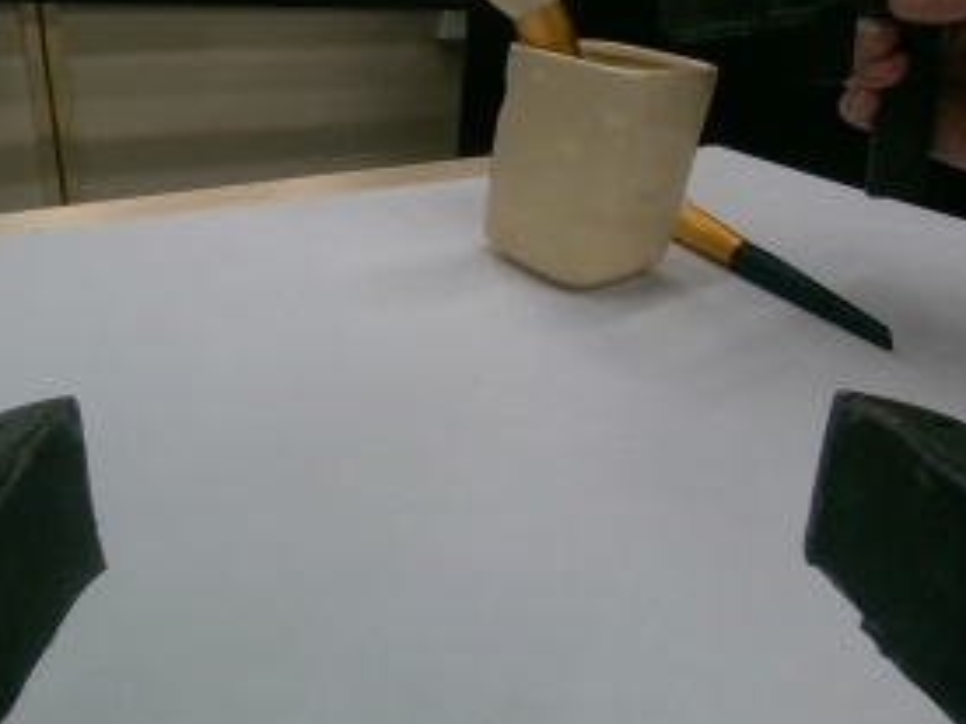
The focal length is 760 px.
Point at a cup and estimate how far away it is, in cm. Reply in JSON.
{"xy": [603, 113], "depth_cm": 34.1}
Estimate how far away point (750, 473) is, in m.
0.271
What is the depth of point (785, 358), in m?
0.348
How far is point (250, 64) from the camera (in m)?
1.563
